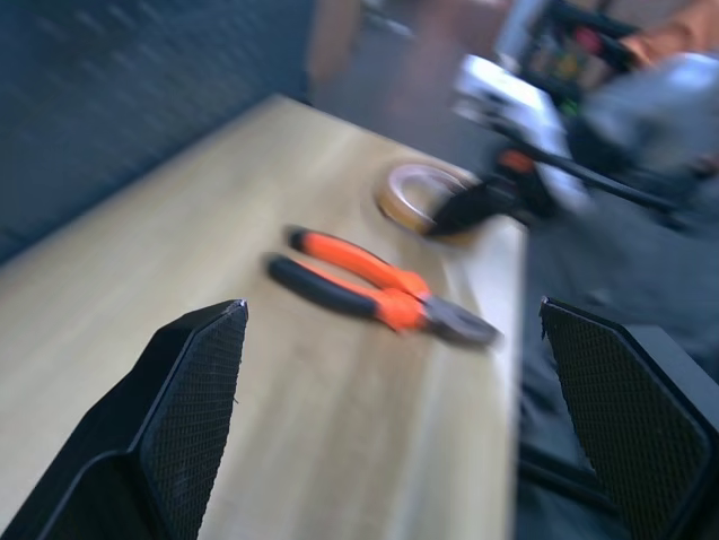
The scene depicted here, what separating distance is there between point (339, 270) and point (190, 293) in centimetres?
10.0

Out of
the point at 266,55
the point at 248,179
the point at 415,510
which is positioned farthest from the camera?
the point at 266,55

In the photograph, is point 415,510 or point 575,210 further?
point 575,210

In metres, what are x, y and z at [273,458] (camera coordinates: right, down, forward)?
(-0.040, 0.089, 0.209)

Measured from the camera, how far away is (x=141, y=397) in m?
0.063

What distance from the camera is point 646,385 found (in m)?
0.067

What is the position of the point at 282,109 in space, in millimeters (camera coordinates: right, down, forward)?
(-83, -174, 481)

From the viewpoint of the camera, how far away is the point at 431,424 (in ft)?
0.811

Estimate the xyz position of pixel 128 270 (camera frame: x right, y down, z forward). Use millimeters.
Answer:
(-137, 0, 263)

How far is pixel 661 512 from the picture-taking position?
0.063 meters

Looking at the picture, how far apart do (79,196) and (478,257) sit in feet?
0.962

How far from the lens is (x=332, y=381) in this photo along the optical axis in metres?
0.249

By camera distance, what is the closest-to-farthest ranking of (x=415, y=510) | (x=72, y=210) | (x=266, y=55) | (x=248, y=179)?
(x=415, y=510) → (x=72, y=210) → (x=248, y=179) → (x=266, y=55)

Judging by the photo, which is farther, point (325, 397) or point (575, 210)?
point (575, 210)

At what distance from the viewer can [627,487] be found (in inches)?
2.75

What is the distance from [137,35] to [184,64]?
56mm

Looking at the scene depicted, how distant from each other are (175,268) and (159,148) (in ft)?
0.369

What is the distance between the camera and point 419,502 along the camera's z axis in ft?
0.699

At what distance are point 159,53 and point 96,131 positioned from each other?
69 mm

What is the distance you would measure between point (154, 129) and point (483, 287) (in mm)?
271

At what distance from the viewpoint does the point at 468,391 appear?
0.892 feet

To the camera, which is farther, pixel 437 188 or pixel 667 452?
pixel 437 188

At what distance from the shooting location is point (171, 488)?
6.3cm
